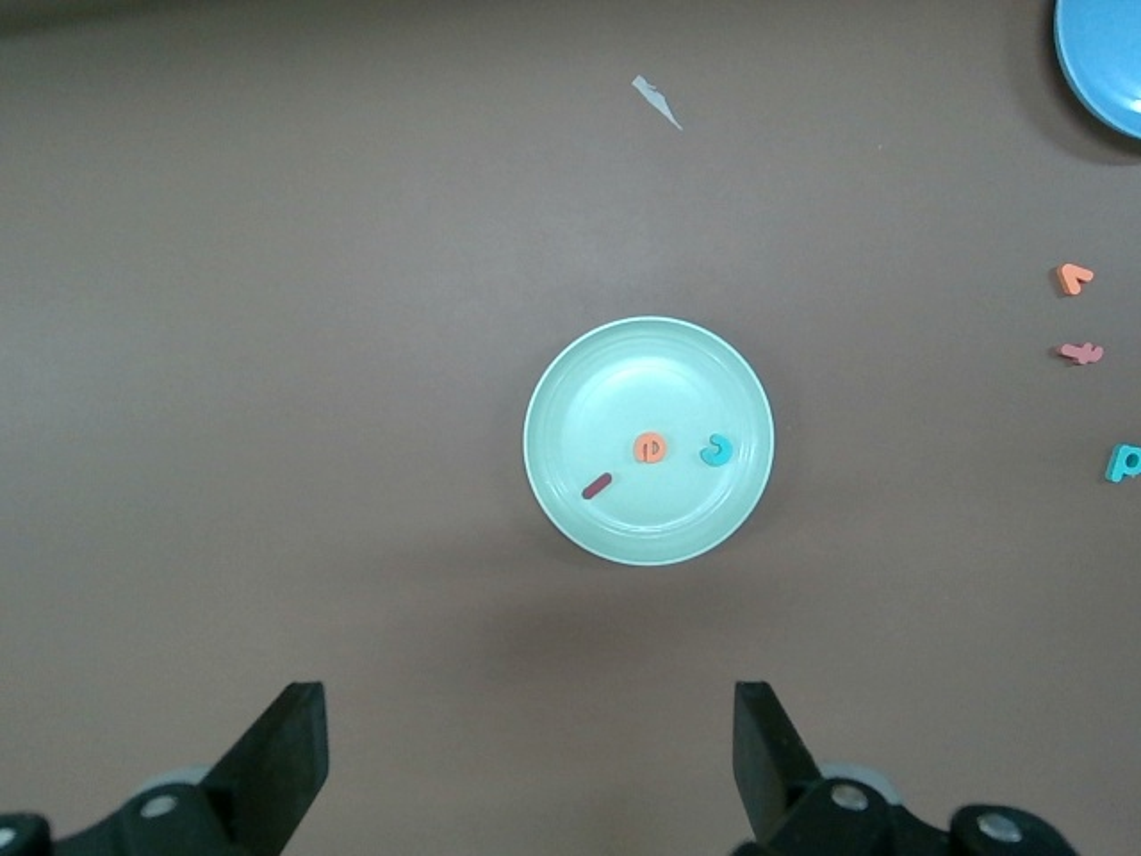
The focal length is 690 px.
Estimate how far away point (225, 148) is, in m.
0.556
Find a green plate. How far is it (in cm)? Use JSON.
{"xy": [664, 378], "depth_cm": 55.8}
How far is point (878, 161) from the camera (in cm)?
55.1
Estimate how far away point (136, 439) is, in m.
0.575
